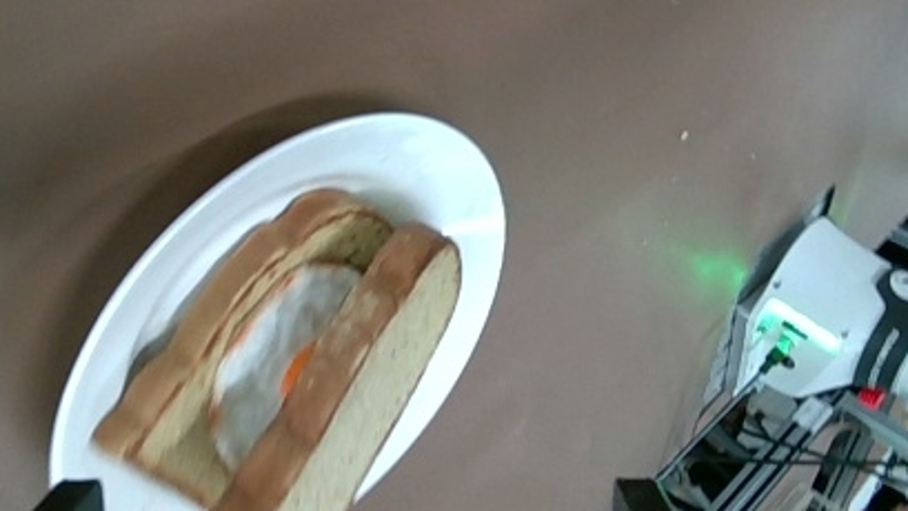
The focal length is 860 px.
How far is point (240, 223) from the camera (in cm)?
32.8
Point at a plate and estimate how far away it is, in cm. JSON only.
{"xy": [416, 167], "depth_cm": 36.9}
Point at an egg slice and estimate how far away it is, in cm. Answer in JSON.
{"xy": [263, 363], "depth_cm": 33.7}
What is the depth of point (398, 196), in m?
0.38
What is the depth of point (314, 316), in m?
0.35
